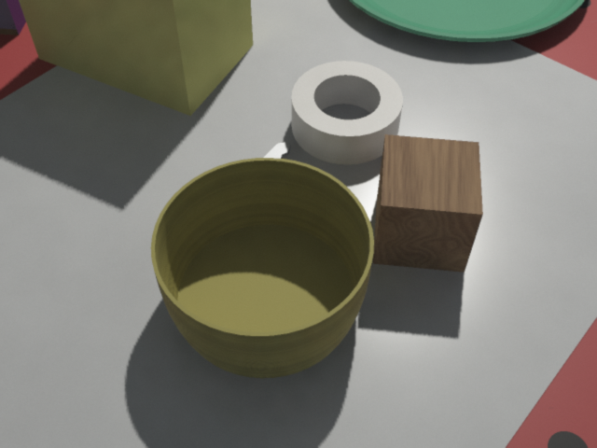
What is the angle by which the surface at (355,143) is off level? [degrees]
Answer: 90 deg.
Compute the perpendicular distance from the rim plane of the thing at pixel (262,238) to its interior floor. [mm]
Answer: 37mm.
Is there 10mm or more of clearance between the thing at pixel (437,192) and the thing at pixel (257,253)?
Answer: No.
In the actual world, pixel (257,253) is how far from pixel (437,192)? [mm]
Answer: 80mm.
